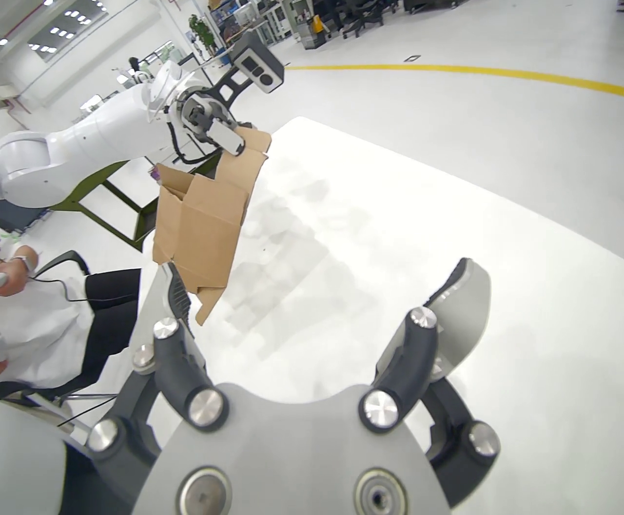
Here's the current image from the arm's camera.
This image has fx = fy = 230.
point (342,21) vs point (521,89) closest = point (521,89)
point (78,365) distance from lens (cm) = 61.5
point (342,21) to point (78,365) straight line (cm) = 340.3
d(point (327,242), point (521,89)) (cm) = 175.8
closer to viewer point (327,242) vs point (366,298) = point (366,298)
